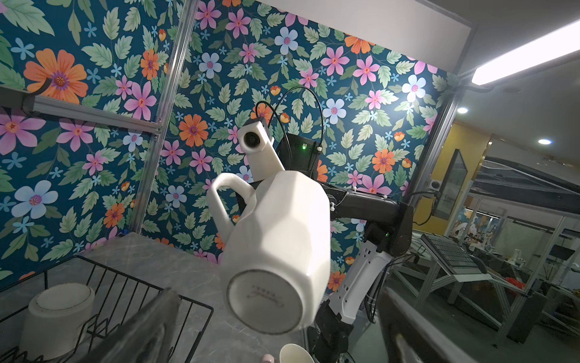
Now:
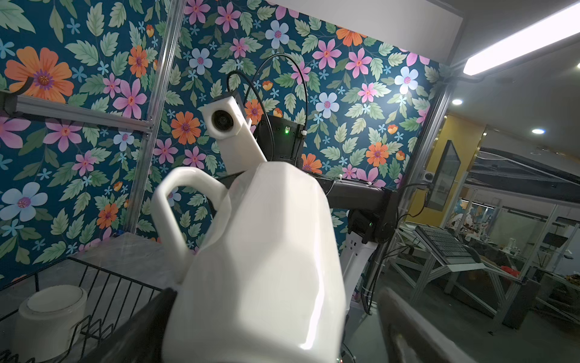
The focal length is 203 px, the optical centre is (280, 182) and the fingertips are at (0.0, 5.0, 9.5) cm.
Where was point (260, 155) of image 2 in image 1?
[279, 166]
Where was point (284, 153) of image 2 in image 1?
[301, 166]
